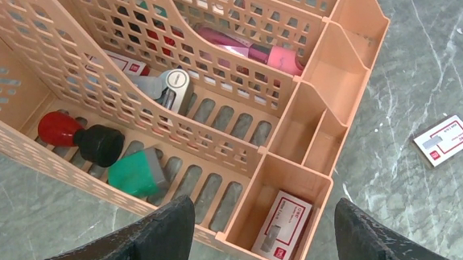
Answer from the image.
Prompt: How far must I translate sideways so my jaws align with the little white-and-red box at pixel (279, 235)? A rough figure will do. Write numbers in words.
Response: Seven millimetres right

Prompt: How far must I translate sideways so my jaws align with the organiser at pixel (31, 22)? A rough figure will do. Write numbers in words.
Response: One hundred seventy-seven millimetres left

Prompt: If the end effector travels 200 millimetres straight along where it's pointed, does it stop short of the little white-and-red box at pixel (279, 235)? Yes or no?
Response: No

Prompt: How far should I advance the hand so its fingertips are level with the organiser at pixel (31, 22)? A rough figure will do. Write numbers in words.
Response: One hundred fifty-eight millimetres

